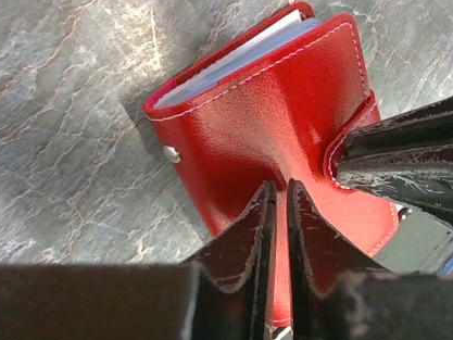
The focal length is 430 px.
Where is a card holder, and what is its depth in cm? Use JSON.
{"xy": [268, 122], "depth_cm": 14.0}
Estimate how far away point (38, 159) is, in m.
0.120
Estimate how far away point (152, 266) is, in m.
0.034
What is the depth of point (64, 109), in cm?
12.0
